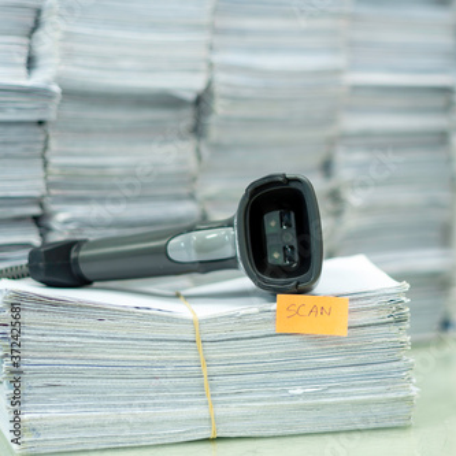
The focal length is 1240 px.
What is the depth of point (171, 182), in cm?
94.1
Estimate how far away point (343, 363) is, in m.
0.77
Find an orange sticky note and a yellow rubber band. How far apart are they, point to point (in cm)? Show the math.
Orange sticky note: at (311, 314), depth: about 75.7 cm
Yellow rubber band: at (201, 360), depth: about 75.9 cm
Difference in the image plane: about 7.3 cm
Depth difference = 75.9 - 75.7 = 0.2 cm
Straight-line distance = sqrt(difference in the image plane^2 + depth difference^2) = sqrt(7.3^2 + 0.2^2) = 7.3 cm
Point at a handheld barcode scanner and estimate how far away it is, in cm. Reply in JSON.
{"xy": [206, 245], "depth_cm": 78.6}
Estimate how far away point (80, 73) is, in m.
0.88
